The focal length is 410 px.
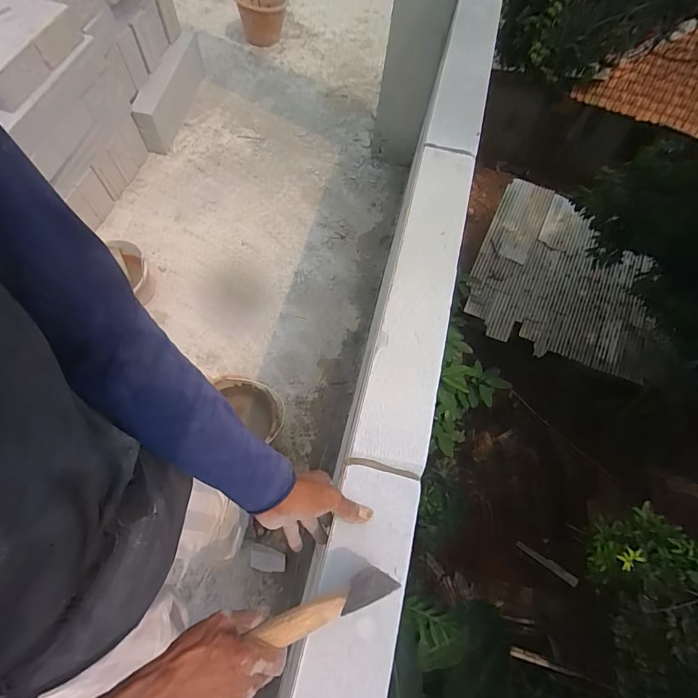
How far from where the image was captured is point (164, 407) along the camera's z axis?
366 millimetres

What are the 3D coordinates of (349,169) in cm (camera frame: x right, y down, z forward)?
(0.0, -88.7, 201.5)

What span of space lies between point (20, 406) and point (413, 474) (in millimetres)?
438

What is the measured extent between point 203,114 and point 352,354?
150.7cm

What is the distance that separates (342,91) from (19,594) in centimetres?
272.2

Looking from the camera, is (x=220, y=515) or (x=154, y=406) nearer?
(x=154, y=406)

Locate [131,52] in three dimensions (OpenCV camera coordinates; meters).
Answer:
(-0.935, -1.276, 1.713)

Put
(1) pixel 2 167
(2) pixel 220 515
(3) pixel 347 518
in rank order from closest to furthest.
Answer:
1. (1) pixel 2 167
2. (3) pixel 347 518
3. (2) pixel 220 515

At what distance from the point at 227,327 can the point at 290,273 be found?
0.348 m

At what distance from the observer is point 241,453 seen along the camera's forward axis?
16.15 inches

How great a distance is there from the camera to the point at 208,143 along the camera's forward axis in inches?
79.13

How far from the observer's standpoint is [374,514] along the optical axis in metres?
0.510

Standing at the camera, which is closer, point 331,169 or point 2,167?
point 2,167

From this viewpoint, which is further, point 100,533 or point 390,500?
point 390,500

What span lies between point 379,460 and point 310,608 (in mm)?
188

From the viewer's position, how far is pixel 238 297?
5.374ft

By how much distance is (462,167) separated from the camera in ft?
2.554

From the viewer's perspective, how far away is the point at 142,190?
186.4 centimetres

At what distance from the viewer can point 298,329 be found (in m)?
1.589

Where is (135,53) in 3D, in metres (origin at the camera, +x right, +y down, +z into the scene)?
(-0.923, -1.277, 1.720)

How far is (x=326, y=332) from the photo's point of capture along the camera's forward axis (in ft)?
5.215

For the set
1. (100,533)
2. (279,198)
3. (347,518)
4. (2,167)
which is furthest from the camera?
(279,198)

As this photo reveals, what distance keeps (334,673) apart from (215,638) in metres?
0.150
